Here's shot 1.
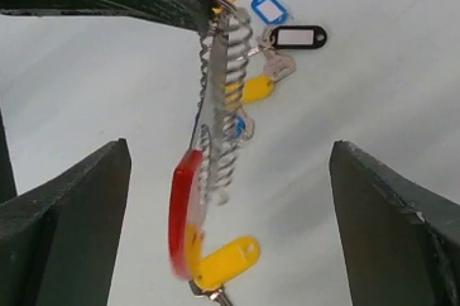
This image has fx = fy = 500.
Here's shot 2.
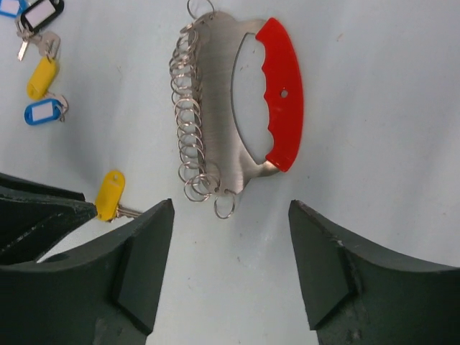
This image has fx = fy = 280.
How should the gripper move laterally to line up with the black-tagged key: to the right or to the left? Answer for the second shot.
left

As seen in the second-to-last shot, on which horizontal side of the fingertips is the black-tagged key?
right

